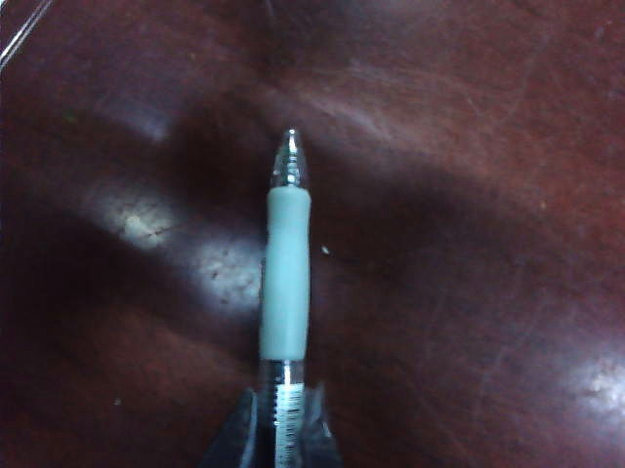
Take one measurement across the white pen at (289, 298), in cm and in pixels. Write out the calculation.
Real size ≈ 1.1 cm
Edges: (261, 297), (308, 299)
Apparent size = √((308 - 261)² + (299 - 297)²) = 47 px
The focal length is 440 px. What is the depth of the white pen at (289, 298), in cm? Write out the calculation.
Distance = focal length × real size / apparent size = 440 × 1.1 / 47 = 10.3 cm
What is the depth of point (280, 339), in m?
0.097
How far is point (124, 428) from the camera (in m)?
0.103
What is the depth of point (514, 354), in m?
0.107
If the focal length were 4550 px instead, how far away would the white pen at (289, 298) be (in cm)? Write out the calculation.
Distance = focal length × real size / apparent size = 4550 × 1.1 / 47 = 106.5 cm
